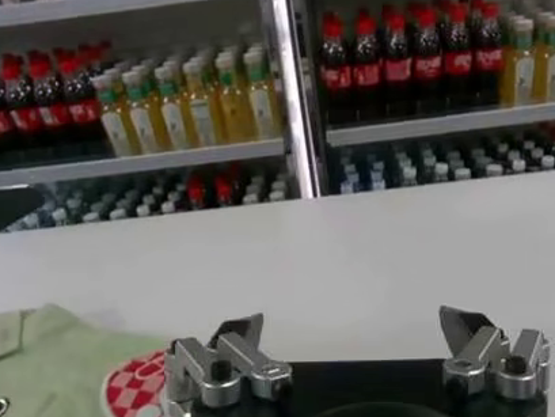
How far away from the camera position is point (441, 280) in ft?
1.276

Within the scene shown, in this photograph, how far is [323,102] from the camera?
41.97 inches

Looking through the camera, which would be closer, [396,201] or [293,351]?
[293,351]

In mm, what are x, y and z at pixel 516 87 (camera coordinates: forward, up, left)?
(1001, 287, -564)

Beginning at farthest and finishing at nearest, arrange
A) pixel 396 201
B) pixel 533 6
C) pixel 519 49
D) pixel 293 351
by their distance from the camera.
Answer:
pixel 533 6 > pixel 519 49 > pixel 396 201 > pixel 293 351

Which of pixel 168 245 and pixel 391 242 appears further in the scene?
pixel 168 245

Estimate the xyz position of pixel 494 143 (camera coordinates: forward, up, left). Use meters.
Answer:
(1.217, 0.187, -0.620)

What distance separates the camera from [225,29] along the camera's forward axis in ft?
4.462

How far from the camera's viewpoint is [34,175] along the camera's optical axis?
1.216 m

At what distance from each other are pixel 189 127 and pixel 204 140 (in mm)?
47

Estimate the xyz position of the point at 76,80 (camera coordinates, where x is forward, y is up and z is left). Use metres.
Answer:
(1.134, 0.296, 0.461)

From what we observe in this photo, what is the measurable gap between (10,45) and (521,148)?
1.513 metres

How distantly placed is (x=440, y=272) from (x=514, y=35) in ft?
2.696

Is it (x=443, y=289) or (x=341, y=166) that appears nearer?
(x=443, y=289)

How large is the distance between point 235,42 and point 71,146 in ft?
1.747

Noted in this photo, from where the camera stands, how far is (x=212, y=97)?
1115 millimetres

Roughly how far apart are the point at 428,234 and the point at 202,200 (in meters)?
0.838

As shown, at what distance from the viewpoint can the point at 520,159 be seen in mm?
1116

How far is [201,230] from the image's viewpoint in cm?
56.3

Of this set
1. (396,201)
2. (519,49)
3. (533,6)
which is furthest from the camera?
(533,6)

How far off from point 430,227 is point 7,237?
54.4cm

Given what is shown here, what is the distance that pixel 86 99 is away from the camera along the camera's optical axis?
114.6 centimetres

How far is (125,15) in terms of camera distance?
52.98 inches
